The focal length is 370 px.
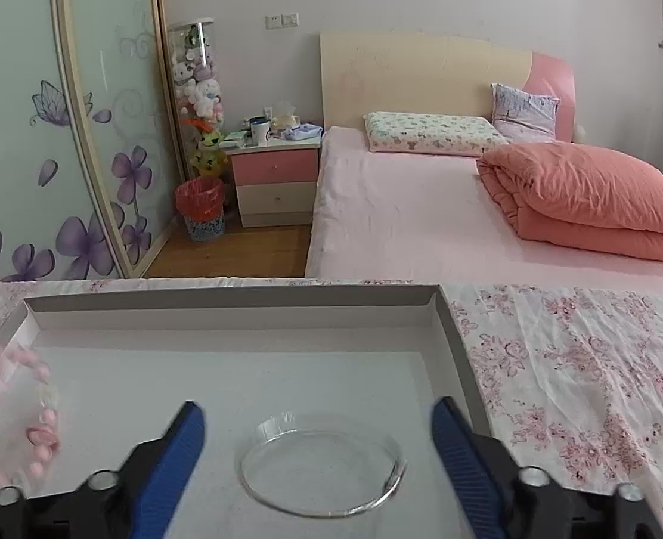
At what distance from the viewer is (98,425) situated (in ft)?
0.565

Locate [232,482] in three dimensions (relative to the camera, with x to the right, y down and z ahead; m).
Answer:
(-0.047, 0.101, 0.150)

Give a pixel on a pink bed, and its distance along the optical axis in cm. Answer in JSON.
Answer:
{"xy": [439, 220], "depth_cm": 104.1}

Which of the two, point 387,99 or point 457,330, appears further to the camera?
point 387,99

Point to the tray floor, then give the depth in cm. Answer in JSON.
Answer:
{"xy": [230, 383], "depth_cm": 20.2}

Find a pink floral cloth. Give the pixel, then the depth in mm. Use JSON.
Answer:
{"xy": [618, 399], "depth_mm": 175}

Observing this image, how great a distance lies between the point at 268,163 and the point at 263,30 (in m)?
0.793

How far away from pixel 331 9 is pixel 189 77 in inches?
32.61

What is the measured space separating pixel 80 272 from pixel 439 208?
52.73 inches

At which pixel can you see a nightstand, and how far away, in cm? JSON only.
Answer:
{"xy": [275, 178], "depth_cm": 181.0}

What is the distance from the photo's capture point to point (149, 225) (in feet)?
5.704

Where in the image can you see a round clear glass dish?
(260, 494)

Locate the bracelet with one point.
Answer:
[43, 437]

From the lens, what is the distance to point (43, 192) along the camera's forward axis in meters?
0.985

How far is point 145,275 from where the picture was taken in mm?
1645

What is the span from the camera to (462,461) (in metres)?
0.081

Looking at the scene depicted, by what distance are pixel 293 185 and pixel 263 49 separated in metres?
0.818

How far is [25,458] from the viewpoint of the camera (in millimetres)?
143

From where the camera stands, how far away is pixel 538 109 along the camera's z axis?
5.420ft

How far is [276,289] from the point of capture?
0.753ft

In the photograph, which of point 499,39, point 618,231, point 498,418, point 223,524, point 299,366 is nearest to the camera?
point 223,524

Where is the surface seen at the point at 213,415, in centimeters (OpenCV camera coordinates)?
(-6.5, 7.9, 18.3)

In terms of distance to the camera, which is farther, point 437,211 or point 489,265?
point 437,211
